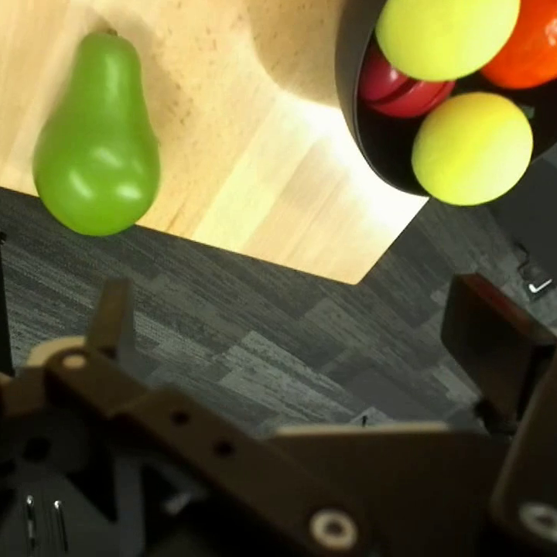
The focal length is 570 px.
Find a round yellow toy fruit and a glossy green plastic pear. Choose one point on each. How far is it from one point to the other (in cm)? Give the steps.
Round yellow toy fruit: at (473, 144), depth ≈ 27.9 cm
Glossy green plastic pear: at (95, 161), depth ≈ 25.8 cm
Difference in the image plane ≈ 18.3 cm
Depth difference = 27.9 - 25.8 = 2.1 cm
Straight-line distance = sqrt(difference in the image plane^2 + depth difference^2) = sqrt(18.3^2 + 2.1^2) = 18.4 cm
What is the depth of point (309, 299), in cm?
180.9
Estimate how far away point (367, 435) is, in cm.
9.6
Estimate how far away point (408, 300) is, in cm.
196.3
